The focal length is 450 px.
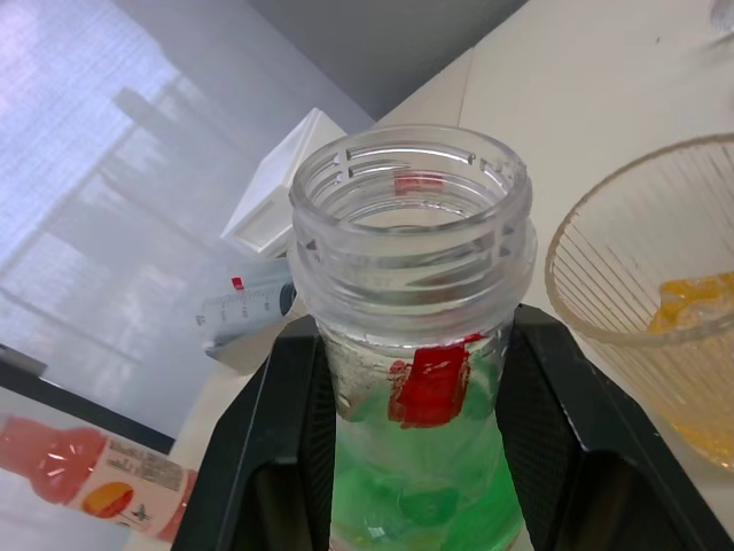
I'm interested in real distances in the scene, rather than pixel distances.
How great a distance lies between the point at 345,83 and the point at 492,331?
2.947ft

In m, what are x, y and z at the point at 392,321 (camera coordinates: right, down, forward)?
(0.004, 0.007, 0.064)

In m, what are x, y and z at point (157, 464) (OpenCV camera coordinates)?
(-0.186, 0.170, 0.404)

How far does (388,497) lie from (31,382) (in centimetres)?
68.7

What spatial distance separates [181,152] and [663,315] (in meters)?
0.83

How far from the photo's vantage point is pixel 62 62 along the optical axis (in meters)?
0.73

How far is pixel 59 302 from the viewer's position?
0.67 metres

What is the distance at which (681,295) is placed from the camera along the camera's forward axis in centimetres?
17.1

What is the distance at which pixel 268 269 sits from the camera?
0.52m

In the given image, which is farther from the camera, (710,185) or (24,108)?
(24,108)

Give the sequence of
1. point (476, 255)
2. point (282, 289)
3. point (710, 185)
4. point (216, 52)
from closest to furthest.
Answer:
point (476, 255) → point (710, 185) → point (282, 289) → point (216, 52)

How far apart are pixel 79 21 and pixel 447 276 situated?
3.119 ft

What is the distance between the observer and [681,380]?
0.396 ft

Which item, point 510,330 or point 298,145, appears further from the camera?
point 298,145

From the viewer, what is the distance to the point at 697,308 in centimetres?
17.1

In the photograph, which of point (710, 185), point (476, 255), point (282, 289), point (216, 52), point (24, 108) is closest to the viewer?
point (476, 255)

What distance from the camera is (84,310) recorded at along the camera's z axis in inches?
26.85

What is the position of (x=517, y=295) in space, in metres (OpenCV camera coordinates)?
(0.023, 0.003, 0.068)

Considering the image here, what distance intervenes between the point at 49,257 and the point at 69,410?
0.744ft

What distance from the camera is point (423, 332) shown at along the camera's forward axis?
2.53 inches

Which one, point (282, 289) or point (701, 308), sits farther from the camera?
point (282, 289)

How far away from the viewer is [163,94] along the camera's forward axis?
818 millimetres

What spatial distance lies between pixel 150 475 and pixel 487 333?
41.8 cm
